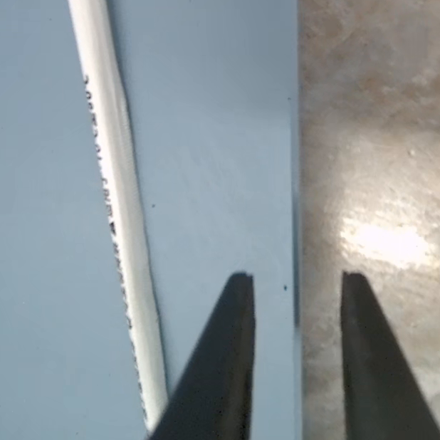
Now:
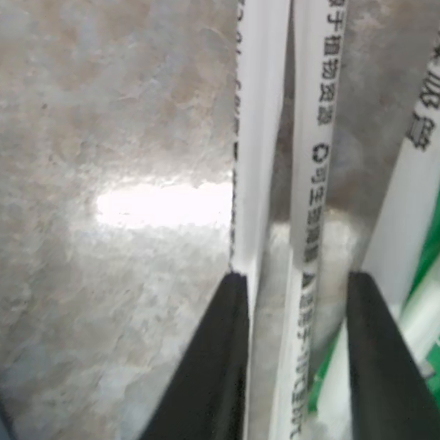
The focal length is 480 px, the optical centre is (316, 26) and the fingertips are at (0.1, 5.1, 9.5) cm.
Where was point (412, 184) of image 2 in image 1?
out of view
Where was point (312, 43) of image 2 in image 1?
out of view
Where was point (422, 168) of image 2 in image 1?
out of view
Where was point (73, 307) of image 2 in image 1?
[417, 311]
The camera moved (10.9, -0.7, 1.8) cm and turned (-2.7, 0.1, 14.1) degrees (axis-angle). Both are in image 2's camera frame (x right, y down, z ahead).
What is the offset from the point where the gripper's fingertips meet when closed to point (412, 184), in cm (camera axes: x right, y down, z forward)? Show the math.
Same point in image 1: out of view, so can't triangulate
Estimated depth: about 9.3 cm
Right of the camera: about 1.9 cm
Down from the camera: about 2.9 cm
From the fingertips = (right, down, depth) - fingertips = (1.9, 2.9, 9.3) - (0.1, 5.1, 9.5) = (1.8, -2.2, -0.2) cm
If I closed now, would that point be between the fingertips? no
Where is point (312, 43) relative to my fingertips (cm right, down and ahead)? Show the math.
Same point in image 1: out of view, so can't triangulate
Estimated depth: about 9.2 cm
Right of the camera = (x - centre x) * depth / focal length = (312 - 316) * 9.2 / 480 = -0.1 cm
Down from the camera = (y - centre y) * depth / focal length = (43 - 26) * 9.2 / 480 = 0.3 cm
From the fingertips = (right, down, depth) - fingertips = (-0.1, 0.3, 9.2) - (0.1, 5.1, 9.5) = (-0.2, -4.8, -0.3) cm
If I closed now, would that point be between the fingertips? no
